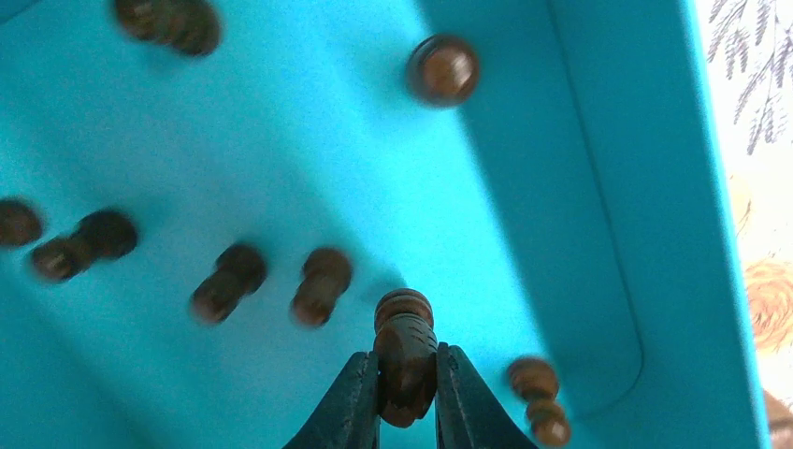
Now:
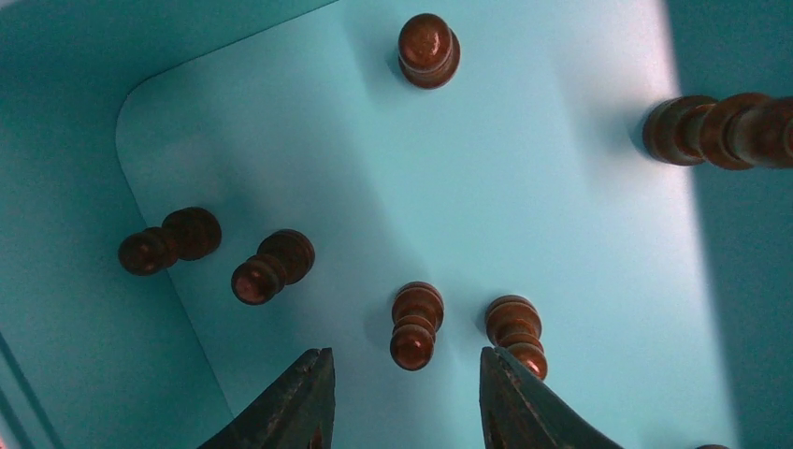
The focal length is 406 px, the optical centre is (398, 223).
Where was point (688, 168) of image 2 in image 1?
[456, 108]
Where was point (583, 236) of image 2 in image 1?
[377, 182]
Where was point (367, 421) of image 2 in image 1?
[227, 375]
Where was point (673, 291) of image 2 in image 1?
[466, 224]
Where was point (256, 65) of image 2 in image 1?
[29, 46]
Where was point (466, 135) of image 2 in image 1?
[248, 97]
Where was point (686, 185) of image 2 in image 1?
[458, 124]
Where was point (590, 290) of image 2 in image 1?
[394, 232]
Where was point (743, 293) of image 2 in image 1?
[526, 219]
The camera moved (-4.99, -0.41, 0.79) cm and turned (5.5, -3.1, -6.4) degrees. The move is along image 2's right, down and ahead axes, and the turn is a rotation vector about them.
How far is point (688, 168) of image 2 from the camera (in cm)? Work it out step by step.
Match in image 1: (456, 108)
Lens distortion: small
With the camera's turn undone = (456, 108) rotated by (-5.5, 3.1, 6.4) degrees = (487, 156)
Parallax in x = 487 − 688 = -201 px
Pixels from centre = 487 − 398 = 89 px
Depth = (focal length × move right − pixels from centre × move ahead) ÷ parallax = (406 × (-4.99) − 89 × 0.79) ÷ (-201) = (-2025.94 − 70.31) ÷ (-201) = -2096.25 ÷ (-201) = 10.4 cm
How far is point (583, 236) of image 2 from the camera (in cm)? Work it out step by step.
Match in image 1: (377, 182)
Lens distortion: small
With the camera's turn undone = (377, 182) rotated by (-5.5, 3.1, 6.4) degrees = (402, 220)
Parallax in x = 402 − 583 = -181 px
Pixels from centre = 402 − 398 = 4 px
Depth = (focal length × move right − pixels from centre × move ahead) ÷ parallax = (406 × (-4.99) − 4 × 0.79) ÷ (-181) = (-2025.94 − 3.16) ÷ (-181) = -2029.1 ÷ (-181) = 11.2 cm
